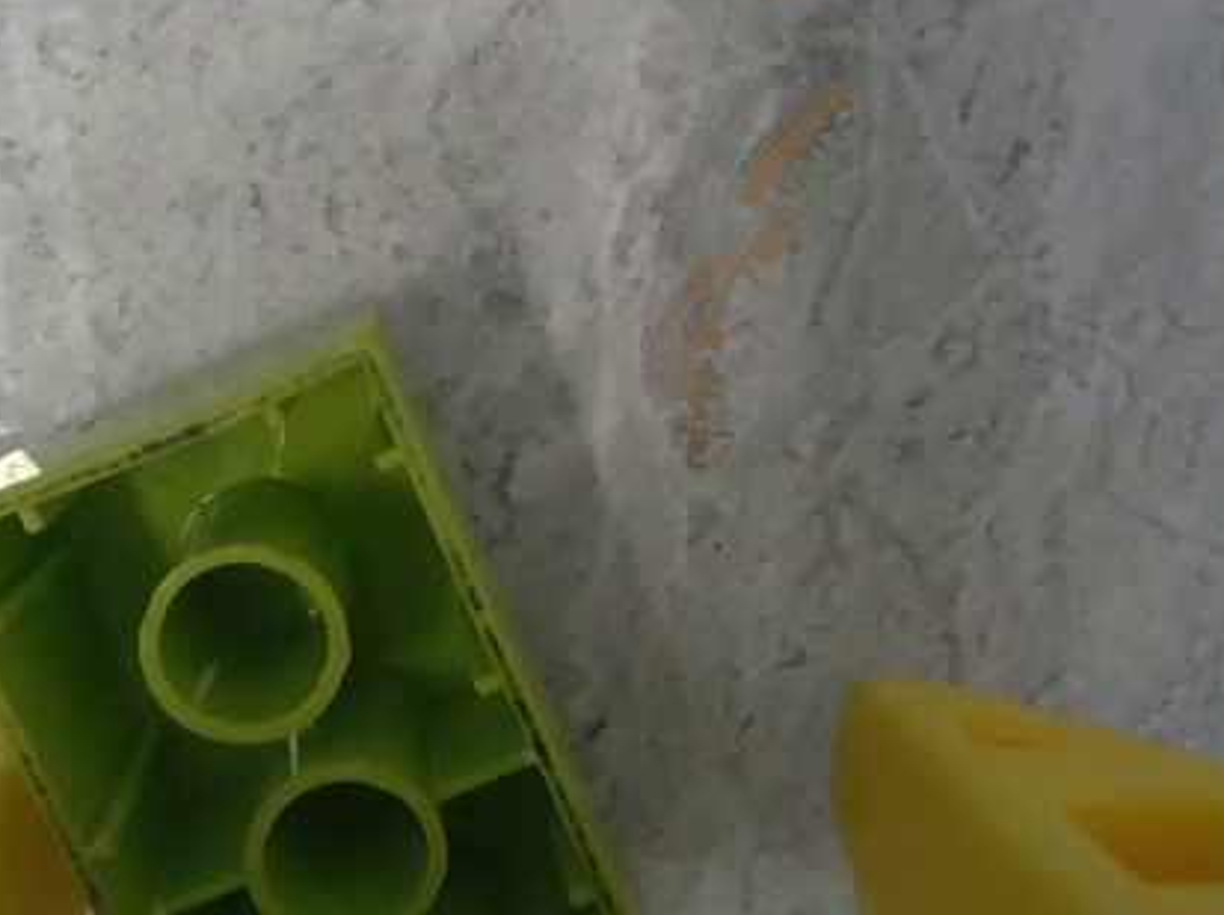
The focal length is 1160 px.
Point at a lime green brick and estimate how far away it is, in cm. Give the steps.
Location: (223, 611)
Edge pixels: (73, 853), (520, 649)
Size in the image = sqrt((520 - 73)**2 + (853 - 649)**2) = 491 px
Actual size ~ 3.3 cm
Depth = focal length * actual size / size in the image = 1160 * 3.3 / 491 = 7.8 cm
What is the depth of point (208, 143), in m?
0.091
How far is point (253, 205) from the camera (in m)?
0.092
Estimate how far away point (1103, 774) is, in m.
0.072
